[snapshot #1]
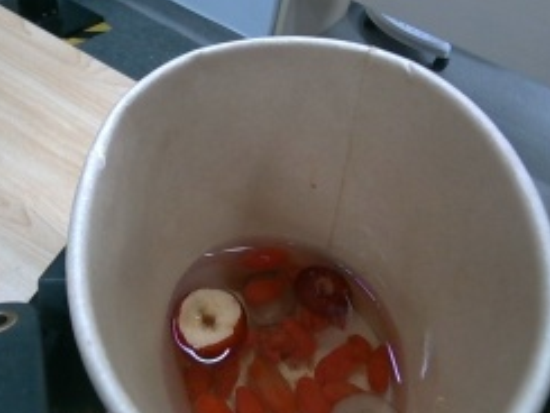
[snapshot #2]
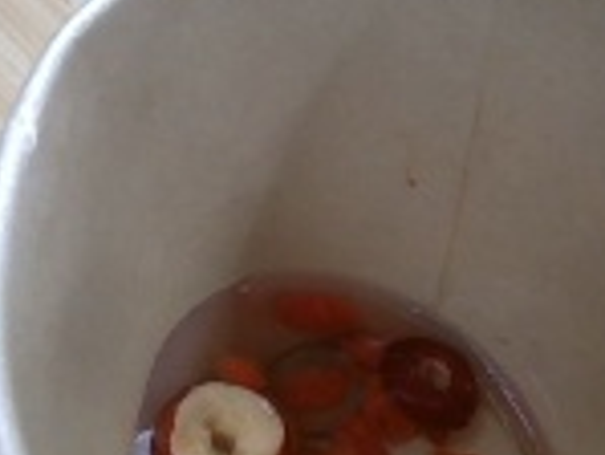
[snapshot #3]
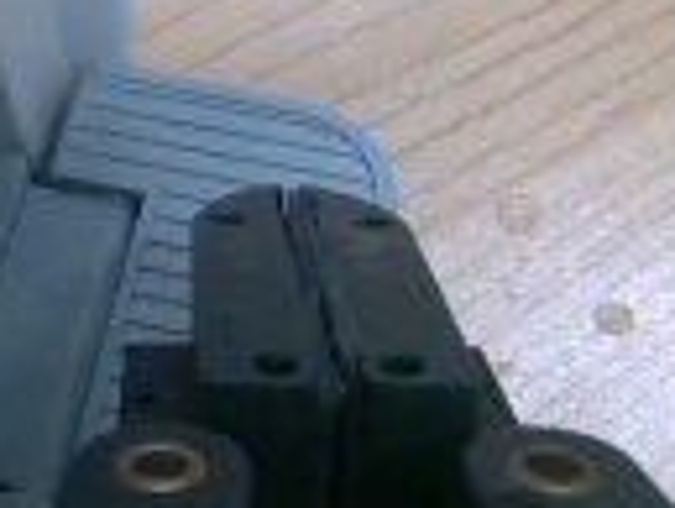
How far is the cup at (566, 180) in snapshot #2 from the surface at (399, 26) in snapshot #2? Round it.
3 centimetres.
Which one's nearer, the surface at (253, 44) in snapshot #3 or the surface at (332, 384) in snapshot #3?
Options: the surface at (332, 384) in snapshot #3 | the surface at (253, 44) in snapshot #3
the surface at (332, 384) in snapshot #3
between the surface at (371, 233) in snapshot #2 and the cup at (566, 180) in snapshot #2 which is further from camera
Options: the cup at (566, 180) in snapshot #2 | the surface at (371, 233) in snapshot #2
the surface at (371, 233) in snapshot #2
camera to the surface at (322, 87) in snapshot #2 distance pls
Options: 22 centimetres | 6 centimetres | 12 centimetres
12 centimetres
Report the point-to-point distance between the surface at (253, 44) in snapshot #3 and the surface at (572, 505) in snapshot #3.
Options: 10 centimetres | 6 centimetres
10 centimetres
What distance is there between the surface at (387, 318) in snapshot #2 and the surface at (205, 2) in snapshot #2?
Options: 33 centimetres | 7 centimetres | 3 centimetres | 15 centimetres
7 centimetres
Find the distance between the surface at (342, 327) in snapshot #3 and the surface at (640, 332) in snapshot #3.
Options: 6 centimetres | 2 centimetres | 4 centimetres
6 centimetres
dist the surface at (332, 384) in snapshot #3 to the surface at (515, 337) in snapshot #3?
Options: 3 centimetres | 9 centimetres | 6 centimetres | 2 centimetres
6 centimetres
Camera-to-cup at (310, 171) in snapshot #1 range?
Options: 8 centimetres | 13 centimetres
13 centimetres
